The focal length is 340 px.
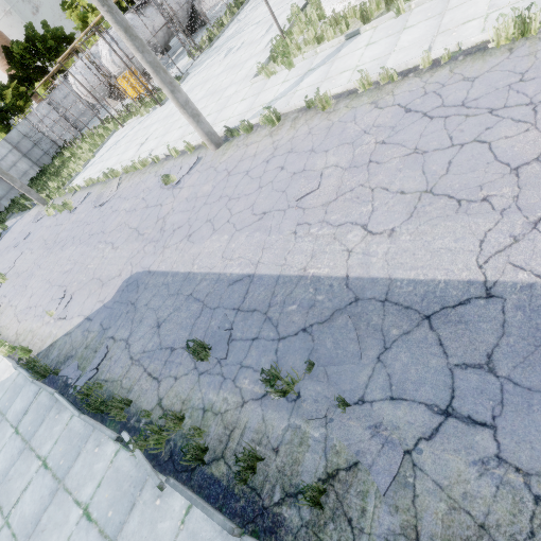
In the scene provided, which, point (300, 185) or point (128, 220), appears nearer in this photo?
point (300, 185)

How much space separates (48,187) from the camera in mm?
26323

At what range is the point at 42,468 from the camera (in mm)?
6411

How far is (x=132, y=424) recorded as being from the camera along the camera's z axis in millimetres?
5728

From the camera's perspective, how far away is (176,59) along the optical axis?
2812cm

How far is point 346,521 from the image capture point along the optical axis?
10.3 feet

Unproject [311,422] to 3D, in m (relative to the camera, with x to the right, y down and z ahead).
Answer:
(0.50, 1.83, 3.94)

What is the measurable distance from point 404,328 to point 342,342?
799 mm

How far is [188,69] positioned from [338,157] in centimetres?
2032

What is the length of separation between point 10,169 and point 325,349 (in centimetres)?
3836

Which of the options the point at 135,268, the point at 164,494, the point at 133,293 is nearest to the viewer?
the point at 164,494

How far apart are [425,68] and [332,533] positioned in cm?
828

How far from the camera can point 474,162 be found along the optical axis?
16.1 feet

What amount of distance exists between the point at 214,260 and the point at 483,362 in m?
5.37

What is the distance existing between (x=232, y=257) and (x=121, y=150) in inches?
633

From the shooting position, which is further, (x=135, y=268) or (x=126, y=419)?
(x=135, y=268)

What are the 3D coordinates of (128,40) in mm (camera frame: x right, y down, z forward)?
(-3571, -5819, 9196)

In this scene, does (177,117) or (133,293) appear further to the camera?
(177,117)

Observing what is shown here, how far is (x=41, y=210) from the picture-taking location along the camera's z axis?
22.4 m

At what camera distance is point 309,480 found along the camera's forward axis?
357cm

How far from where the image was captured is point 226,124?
40.1 ft

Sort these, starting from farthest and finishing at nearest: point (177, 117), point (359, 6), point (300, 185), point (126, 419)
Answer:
point (177, 117) > point (359, 6) > point (300, 185) > point (126, 419)

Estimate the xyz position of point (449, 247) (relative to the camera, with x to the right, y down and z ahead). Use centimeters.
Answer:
(232, -29, 430)
